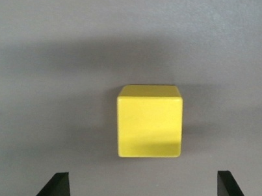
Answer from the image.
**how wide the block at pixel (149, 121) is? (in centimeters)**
5.0

